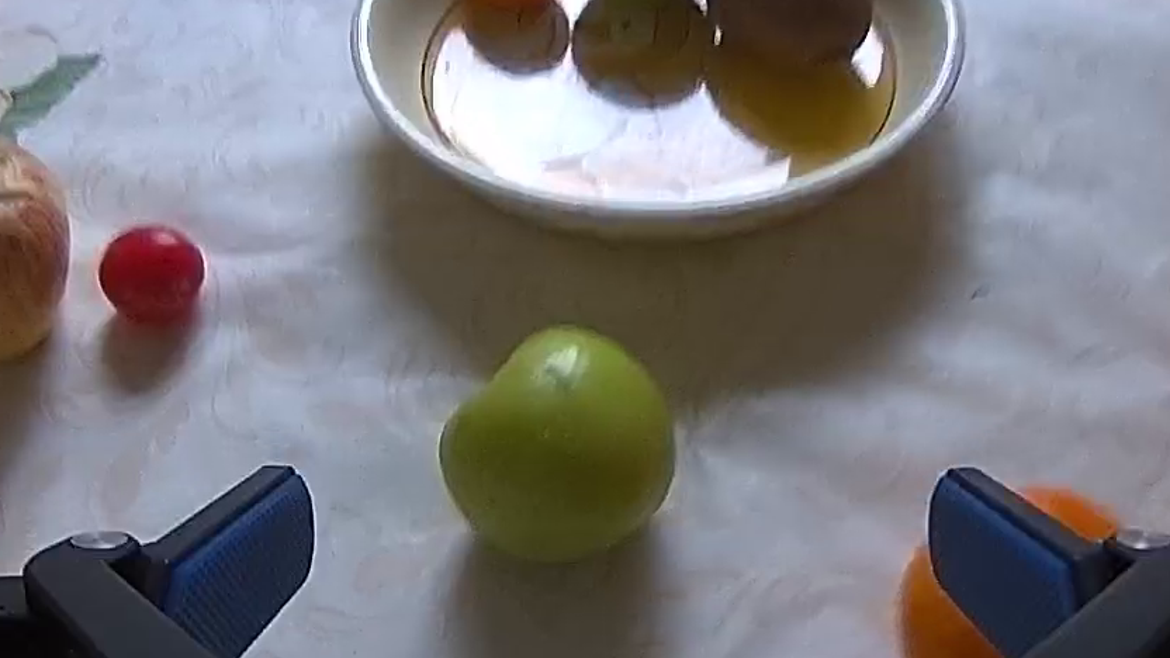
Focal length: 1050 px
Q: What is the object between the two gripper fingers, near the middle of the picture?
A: It is a shiny, rounded green fruit with a bulge on one side.
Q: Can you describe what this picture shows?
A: A gripper with two open fingers is over a pale patterned tablecloth with several round, fruit-like items on it and a pale-rimmed dish holding more of them at the top.
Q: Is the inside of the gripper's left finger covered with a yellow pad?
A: No, the pad on the left finger is blue.
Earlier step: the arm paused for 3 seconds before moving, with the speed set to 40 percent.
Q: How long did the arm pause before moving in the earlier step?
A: The arm paused for 3 seconds.
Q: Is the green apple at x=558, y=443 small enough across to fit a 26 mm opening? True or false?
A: False.
